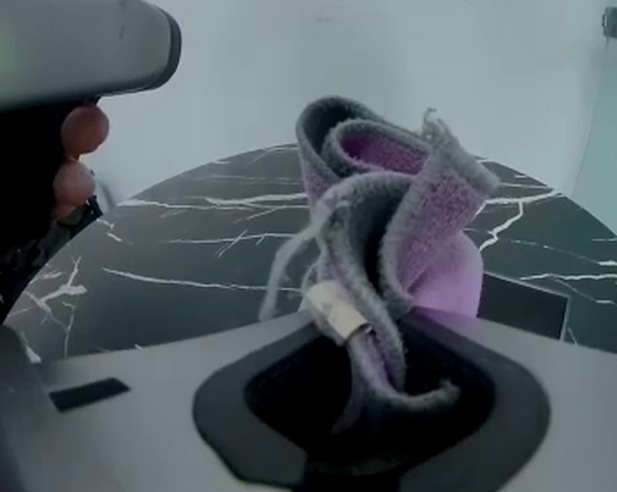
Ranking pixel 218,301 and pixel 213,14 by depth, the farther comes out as pixel 213,14.
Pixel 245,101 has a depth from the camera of 72.1 cm.
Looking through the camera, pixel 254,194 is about 43.0 cm away.
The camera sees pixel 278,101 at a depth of 69.8 cm.
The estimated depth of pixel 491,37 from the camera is 42.2 cm.
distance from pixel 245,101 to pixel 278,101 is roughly 10.7 cm
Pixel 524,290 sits 10.1 cm from the camera.
